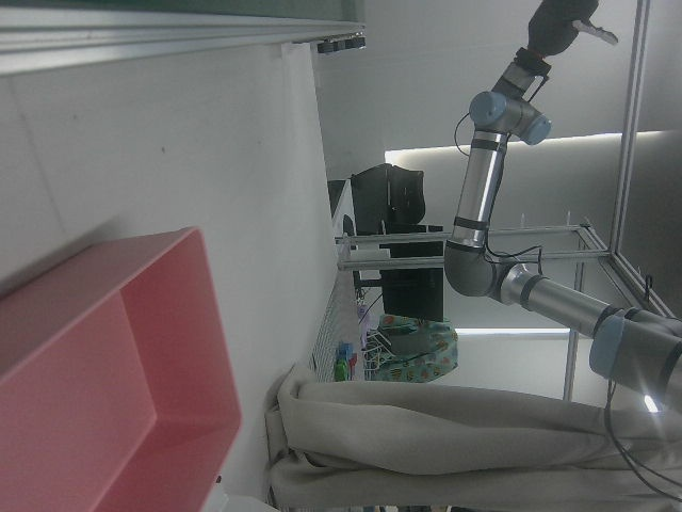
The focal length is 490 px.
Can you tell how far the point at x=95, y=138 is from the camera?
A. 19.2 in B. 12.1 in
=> A
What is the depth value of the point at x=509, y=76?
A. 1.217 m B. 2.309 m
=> A
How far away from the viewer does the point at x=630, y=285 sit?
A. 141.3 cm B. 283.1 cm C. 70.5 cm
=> A
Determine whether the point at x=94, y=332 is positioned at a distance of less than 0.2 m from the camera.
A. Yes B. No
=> B
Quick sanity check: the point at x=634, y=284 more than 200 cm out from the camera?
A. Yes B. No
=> B
